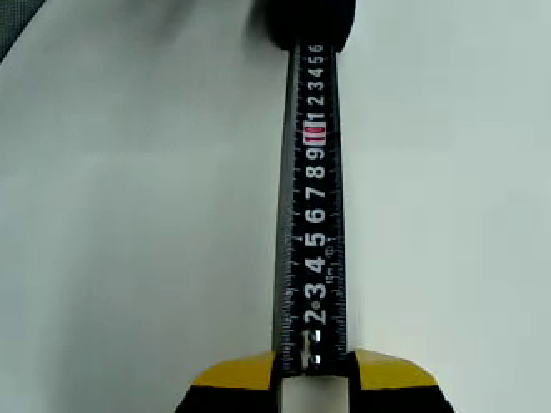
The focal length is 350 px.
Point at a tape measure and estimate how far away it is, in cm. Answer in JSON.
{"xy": [313, 328], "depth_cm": 11.6}
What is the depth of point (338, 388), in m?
0.121
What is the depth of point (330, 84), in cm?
17.0
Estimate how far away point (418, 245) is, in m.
0.150
